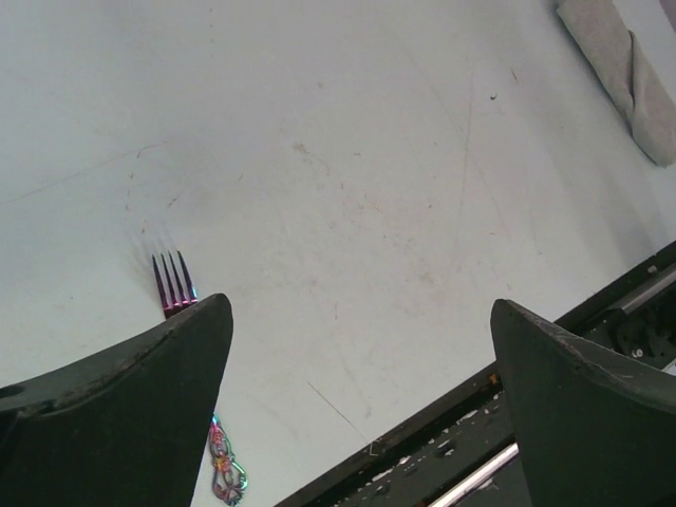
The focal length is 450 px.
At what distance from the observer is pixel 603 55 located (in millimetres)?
546

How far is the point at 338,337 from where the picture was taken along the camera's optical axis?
404mm

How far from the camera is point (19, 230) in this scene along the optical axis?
352 mm

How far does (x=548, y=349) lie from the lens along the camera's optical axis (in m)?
0.100

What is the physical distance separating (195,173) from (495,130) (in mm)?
323

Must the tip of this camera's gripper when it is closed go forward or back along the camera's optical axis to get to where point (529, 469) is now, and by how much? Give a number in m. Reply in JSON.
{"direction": "back", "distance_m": 0.037}

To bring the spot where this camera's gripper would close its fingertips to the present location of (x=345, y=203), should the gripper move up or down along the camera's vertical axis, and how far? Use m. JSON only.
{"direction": "up", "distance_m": 0.066}

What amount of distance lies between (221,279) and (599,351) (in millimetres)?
329

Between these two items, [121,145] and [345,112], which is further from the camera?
[345,112]

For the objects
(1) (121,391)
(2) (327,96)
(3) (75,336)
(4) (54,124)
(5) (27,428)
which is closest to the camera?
(5) (27,428)

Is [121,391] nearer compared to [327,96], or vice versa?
[121,391]

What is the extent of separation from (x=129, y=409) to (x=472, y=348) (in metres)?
0.397

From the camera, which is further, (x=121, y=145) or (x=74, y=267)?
(x=121, y=145)

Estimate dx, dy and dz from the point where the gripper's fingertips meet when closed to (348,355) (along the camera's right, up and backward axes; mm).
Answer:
(2, -72, -255)

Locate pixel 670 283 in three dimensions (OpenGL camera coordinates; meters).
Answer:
(0.404, -0.037, -0.525)

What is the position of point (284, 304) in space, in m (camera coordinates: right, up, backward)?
(-0.046, -0.044, -0.397)

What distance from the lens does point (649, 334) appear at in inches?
19.35

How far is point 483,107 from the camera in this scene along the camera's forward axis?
1.640 feet

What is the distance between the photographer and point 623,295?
0.510 m

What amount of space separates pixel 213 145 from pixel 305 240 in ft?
0.380

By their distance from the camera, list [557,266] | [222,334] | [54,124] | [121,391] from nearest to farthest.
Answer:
[121,391], [222,334], [54,124], [557,266]

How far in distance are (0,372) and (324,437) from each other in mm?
244

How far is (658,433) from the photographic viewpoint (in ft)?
0.204

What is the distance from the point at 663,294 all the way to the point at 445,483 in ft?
1.141

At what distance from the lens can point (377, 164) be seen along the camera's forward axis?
1.471ft

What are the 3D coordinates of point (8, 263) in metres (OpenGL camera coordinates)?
(-0.242, -0.007, -0.345)

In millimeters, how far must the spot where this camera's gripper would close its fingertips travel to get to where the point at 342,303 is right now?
264
